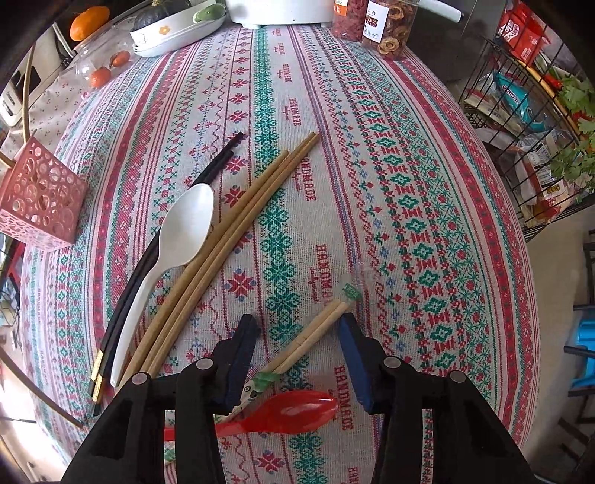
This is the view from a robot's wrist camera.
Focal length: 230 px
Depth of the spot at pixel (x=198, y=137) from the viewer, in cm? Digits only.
15.7
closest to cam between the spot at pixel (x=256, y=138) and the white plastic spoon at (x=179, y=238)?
white plastic spoon at (x=179, y=238)
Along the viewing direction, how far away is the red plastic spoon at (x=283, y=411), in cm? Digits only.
9.6
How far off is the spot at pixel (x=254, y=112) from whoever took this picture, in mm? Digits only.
163
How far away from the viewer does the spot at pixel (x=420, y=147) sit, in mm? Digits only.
153
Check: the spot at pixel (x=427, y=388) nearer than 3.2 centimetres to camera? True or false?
False
